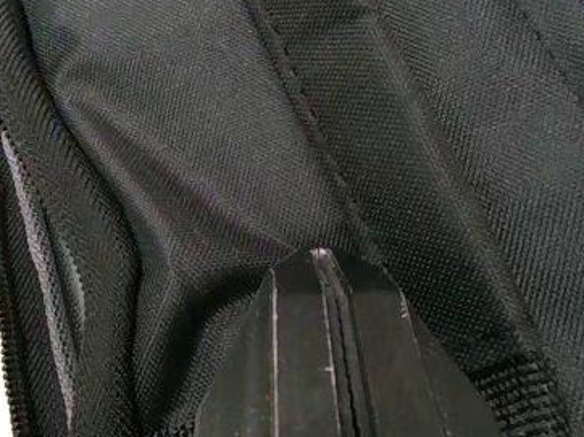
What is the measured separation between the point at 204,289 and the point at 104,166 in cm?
3.1

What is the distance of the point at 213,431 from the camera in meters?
0.06

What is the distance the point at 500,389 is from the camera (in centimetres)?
8.9

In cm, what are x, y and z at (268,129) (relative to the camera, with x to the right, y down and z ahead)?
(-0.4, -1.5, 10.9)

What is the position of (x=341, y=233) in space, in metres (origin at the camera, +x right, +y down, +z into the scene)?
(0.008, 0.002, 0.101)

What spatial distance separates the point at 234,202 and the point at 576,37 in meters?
0.07

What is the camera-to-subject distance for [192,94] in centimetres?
11.3

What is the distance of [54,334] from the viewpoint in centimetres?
10.1

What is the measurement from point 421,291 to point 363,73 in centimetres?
3.8

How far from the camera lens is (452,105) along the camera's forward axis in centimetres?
10.5

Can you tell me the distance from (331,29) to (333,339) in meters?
0.06

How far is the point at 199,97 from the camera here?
4.43 inches

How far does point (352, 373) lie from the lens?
0.226ft

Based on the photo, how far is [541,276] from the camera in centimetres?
9.4

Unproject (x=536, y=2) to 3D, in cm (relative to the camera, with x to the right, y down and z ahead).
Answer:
(4.4, -3.9, 11.4)

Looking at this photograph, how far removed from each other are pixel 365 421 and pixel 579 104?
0.229ft

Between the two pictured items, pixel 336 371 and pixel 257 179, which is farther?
pixel 257 179

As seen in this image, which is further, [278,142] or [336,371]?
[278,142]

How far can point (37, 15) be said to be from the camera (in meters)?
0.12

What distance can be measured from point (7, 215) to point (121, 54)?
0.120 ft

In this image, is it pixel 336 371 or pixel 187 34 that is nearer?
pixel 336 371
